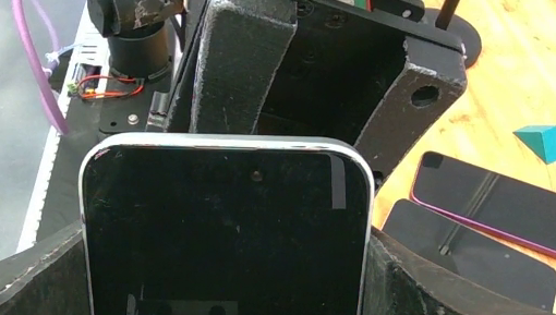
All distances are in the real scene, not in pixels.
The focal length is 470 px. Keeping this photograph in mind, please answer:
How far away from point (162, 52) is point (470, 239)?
1.151 ft

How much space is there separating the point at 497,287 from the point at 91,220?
0.374m

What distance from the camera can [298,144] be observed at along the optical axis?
10.8 cm

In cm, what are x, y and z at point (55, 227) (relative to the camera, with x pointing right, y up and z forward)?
(-19.2, -6.0, 38.7)

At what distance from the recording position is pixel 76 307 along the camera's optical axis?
0.106 meters

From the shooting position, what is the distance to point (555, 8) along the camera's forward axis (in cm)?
69.0

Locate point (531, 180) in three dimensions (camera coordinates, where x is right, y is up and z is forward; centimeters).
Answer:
(25.2, -2.3, 48.3)

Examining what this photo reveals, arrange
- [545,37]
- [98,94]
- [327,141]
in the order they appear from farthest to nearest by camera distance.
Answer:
[545,37]
[98,94]
[327,141]

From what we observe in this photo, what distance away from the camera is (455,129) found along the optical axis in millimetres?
516

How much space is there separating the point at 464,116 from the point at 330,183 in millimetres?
466

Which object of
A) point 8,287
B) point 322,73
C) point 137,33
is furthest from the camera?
point 137,33

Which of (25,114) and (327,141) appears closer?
(327,141)

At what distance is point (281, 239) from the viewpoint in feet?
0.377

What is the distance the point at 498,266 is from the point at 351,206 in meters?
0.349

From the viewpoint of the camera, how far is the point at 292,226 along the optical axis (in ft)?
0.373

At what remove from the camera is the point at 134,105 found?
18.95 inches

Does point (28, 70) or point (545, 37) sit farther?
point (545, 37)

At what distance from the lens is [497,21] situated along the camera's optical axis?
0.656 m

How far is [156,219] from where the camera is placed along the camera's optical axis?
0.369ft

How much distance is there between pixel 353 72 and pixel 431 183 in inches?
13.49

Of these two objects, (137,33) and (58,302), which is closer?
(58,302)

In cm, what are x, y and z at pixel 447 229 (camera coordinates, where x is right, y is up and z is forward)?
(15.0, -6.4, 42.6)

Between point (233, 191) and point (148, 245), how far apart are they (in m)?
0.026
